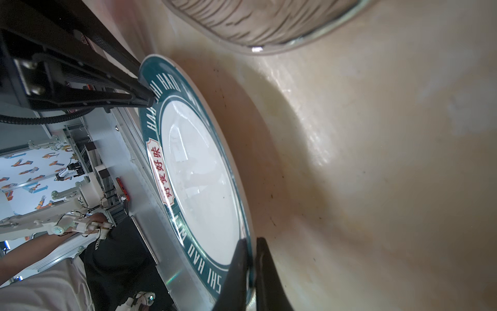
So how far away from us is the plate at x=198, y=183 in this picture in centimeters? Round it. Number only.
Answer:
15
Looking at the gripper, is the plate at x=198, y=183 off to its left or its right?
Answer:
left
